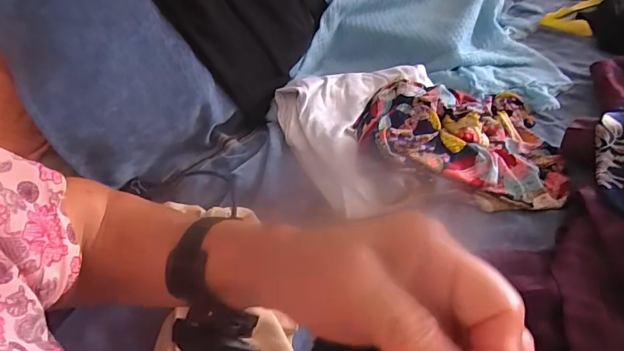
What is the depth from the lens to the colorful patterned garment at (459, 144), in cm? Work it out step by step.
Edge pixels: (354, 130), (562, 159)
Real size across the line of sight ≈ 25.3 cm
Apparent size = √((562 - 354)² + (159 - 130)²) = 210 px
Focal length ≈ 410 px
Depth = focal length × real size / apparent size = 410 × 25.3 / 210 = 49.4 cm
